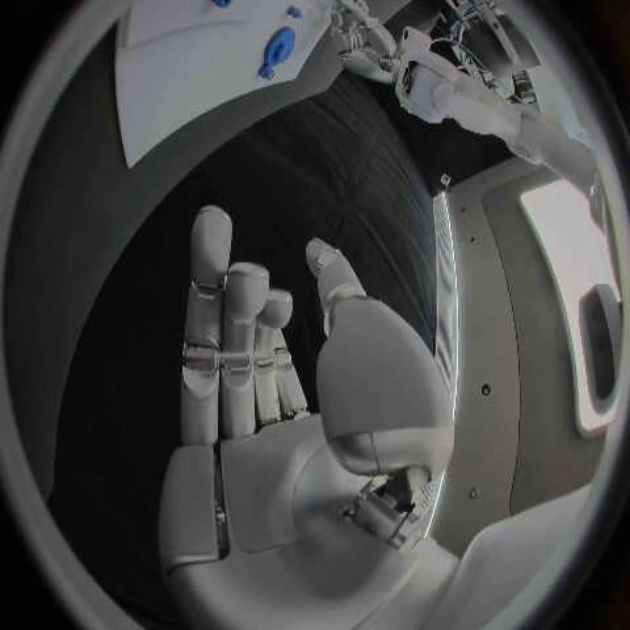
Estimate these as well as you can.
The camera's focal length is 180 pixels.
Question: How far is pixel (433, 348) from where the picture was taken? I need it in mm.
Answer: 1132mm

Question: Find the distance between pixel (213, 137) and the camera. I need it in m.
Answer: 0.224m

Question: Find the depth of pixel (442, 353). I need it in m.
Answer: 1.105m

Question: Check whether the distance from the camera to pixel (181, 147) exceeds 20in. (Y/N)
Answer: N

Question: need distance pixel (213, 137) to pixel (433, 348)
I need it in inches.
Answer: 59.2in

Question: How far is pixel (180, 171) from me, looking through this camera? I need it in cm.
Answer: 20.7cm

